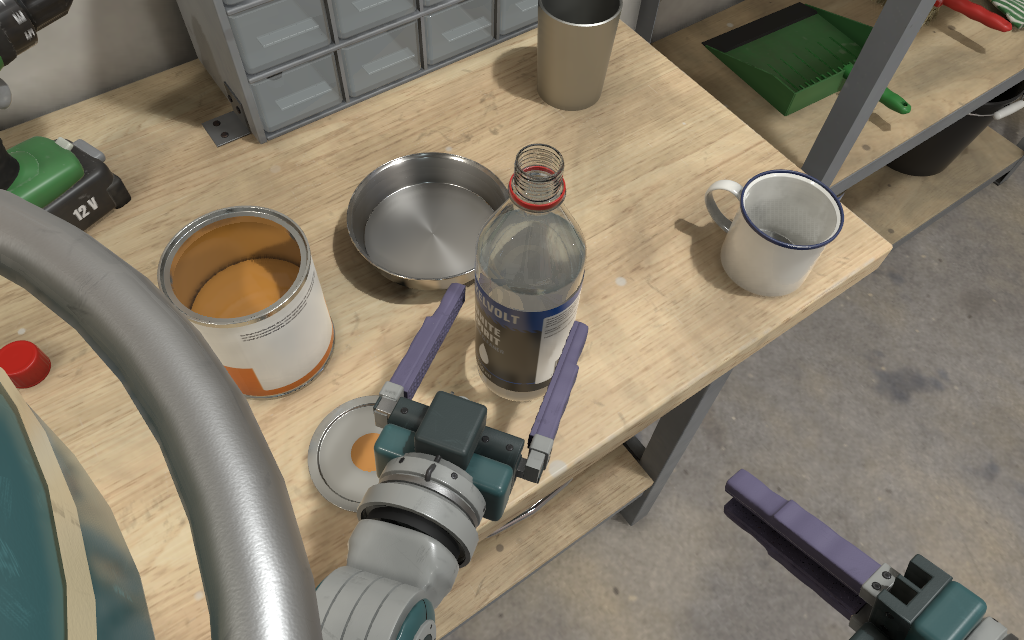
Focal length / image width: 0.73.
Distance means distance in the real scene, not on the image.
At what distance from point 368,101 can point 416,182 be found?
14.3cm

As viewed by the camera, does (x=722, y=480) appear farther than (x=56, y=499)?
Yes

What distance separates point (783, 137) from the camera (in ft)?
3.958

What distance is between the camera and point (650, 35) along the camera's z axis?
4.103 ft

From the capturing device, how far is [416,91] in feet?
2.692

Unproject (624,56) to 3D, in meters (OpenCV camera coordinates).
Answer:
(0.130, -0.304, 0.865)

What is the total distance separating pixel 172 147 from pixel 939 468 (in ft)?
5.055

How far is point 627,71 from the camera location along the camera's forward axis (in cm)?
85.1

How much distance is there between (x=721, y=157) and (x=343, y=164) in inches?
15.38

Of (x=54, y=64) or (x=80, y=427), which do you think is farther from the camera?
(x=54, y=64)

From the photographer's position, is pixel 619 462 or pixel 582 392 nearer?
pixel 582 392

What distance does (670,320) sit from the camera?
671mm

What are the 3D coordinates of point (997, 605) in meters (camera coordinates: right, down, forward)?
(0.912, 0.536, 1.408)

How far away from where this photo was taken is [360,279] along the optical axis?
683 mm

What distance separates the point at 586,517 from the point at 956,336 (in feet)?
3.539

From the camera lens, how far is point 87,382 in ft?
2.024

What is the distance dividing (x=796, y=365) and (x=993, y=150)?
2.770 ft

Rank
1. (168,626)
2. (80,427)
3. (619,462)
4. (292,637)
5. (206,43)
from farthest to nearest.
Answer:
(619,462) → (206,43) → (80,427) → (168,626) → (292,637)

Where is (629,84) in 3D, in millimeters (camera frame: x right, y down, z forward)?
(132, -264, 840)

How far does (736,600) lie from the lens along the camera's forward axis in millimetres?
1395

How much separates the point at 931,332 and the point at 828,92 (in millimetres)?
771

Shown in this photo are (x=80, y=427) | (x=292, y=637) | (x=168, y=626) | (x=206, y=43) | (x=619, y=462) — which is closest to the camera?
(x=292, y=637)

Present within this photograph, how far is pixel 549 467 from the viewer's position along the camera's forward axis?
59.2 cm
